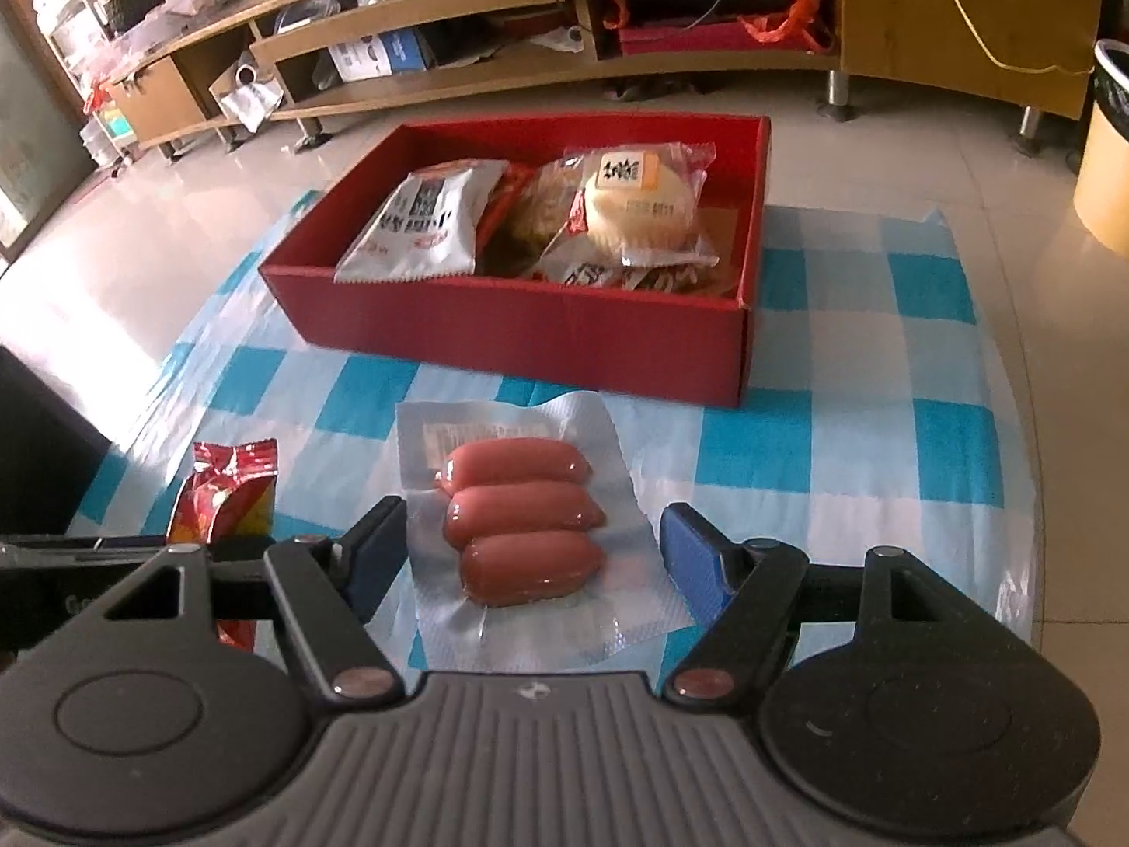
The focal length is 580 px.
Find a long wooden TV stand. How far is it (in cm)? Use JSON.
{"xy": [897, 17], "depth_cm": 57.7}
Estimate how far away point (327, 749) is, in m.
0.045
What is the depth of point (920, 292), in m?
0.286
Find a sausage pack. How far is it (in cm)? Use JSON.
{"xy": [538, 568], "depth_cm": 12.4}
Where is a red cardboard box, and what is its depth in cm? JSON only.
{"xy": [603, 339], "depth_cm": 26.6}
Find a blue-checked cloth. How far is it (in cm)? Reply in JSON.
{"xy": [875, 427], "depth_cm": 24.9}
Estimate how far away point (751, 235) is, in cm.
24.8
